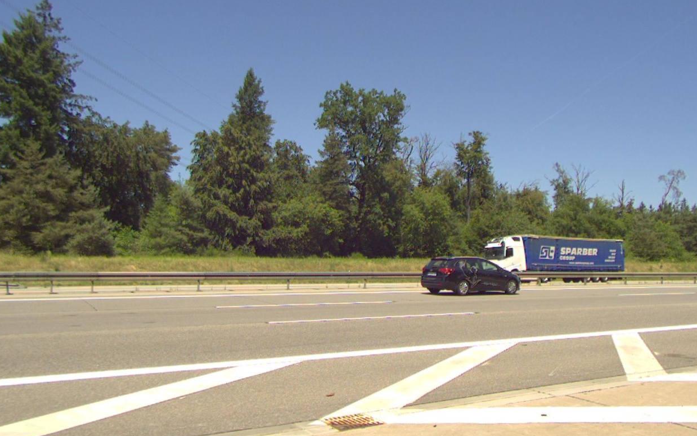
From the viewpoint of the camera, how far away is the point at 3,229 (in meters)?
52.2

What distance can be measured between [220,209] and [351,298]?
168ft

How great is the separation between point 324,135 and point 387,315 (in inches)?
2580

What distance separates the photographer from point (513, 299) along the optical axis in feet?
59.9

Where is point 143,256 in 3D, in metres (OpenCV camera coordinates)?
(-18.88, 3.43, 49.76)

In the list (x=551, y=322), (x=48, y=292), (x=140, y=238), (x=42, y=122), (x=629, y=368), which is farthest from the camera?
(x=140, y=238)

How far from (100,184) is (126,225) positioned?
9154mm

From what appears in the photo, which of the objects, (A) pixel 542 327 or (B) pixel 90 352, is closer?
(B) pixel 90 352

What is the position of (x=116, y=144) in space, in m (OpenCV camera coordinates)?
(-29.81, -9.13, 70.07)

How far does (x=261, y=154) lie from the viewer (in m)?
71.5

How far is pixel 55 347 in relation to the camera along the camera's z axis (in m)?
7.87

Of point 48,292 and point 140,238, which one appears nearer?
point 48,292

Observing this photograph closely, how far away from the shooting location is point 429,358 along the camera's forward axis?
26.1 ft

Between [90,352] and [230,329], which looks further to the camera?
[230,329]

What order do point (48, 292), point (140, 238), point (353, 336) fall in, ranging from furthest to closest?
1. point (140, 238)
2. point (48, 292)
3. point (353, 336)

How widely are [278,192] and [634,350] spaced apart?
2620 inches

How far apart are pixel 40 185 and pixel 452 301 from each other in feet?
167

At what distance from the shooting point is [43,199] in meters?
53.8

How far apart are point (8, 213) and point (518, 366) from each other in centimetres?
5688

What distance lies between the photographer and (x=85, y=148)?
2701 inches

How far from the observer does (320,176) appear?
7580 centimetres

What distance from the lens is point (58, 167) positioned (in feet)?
181

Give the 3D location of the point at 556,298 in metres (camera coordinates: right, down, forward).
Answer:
(6.97, 2.62, 18.97)
